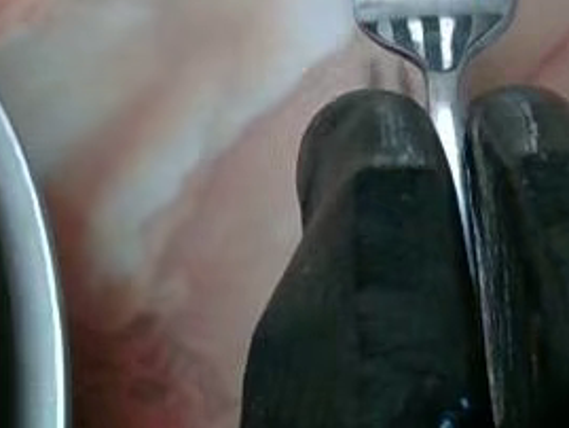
Between the spot at (x=506, y=159) and the spot at (x=356, y=1), the one that comes first in depth is the spot at (x=506, y=159).
Seen from the camera, the spot at (x=15, y=39) lies at a depth of 6.4 inches.
The distance from the camera to the spot at (x=371, y=321) is 2.4 inches.
The spot at (x=111, y=240) has a depth from the camera of 5.4 inches.
